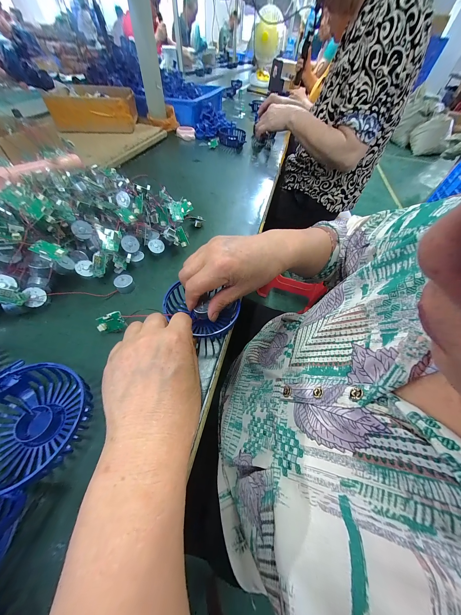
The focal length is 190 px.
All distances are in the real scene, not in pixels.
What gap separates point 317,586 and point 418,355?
16.5cm

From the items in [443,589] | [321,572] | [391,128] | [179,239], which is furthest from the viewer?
[391,128]

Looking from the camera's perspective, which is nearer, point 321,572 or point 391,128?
point 321,572

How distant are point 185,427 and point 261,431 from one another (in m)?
0.169

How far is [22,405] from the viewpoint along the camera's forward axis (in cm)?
18.0

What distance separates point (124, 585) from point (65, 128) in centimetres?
80.8

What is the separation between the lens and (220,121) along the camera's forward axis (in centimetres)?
65.7

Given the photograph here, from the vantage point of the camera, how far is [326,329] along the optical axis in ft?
0.784

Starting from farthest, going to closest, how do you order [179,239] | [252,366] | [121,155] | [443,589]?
[121,155], [252,366], [179,239], [443,589]

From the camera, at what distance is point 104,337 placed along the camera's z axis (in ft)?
0.752

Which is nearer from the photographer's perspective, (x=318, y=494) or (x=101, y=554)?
(x=101, y=554)

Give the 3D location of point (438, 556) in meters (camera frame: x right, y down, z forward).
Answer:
(0.104, 0.124, 0.097)

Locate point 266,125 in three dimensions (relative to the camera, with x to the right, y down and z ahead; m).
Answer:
(0.109, -0.548, 0.583)

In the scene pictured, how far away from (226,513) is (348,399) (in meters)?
0.281

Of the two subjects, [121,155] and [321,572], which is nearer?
[321,572]

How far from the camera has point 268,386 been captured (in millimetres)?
287

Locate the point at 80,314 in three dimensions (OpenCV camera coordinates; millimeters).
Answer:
(-189, 9, 243)

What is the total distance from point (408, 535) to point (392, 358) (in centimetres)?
10.6

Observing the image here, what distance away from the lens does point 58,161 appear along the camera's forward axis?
0.358 metres

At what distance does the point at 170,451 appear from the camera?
12.3 centimetres

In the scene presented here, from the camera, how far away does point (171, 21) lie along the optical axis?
1278 millimetres

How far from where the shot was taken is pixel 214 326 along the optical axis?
24.7 cm

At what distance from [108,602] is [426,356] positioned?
22.5 cm
